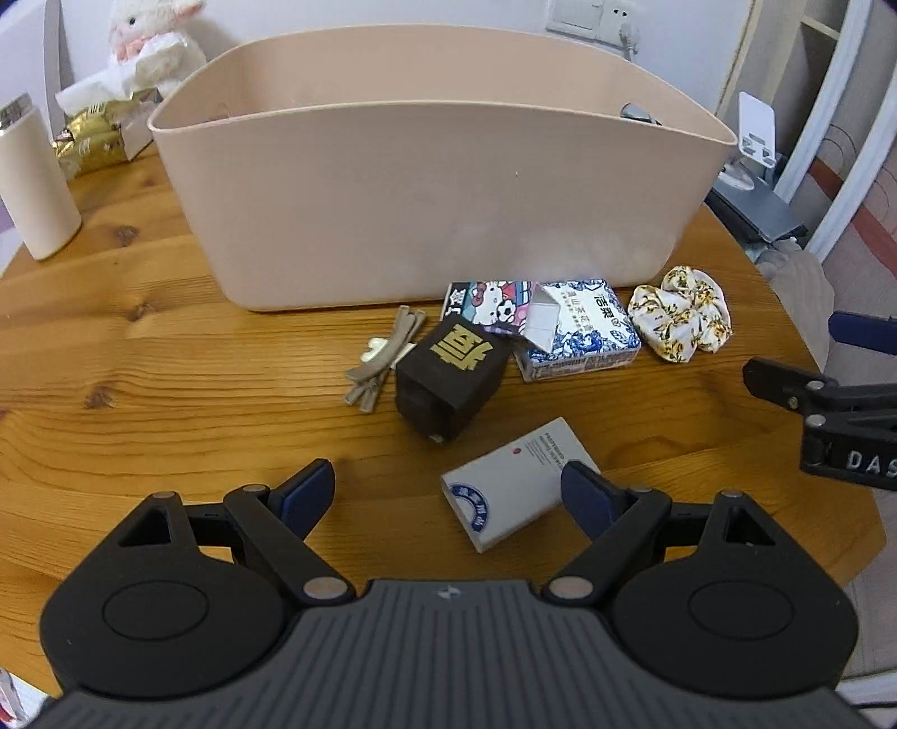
Operator: Hey, can you tell me if the gold character is wider than 0.03 m?
Robot: No
Operator: Which way must the white card box located at (513, 485) move to reach the floral scrunchie, left or right?
Robot: Right
Operator: For a robot that picked up the blue-and-white tissue box located at (578, 331), which way would it carry it to reach the beige plastic bin located at (438, 185), left or right in the frame?
Robot: Left
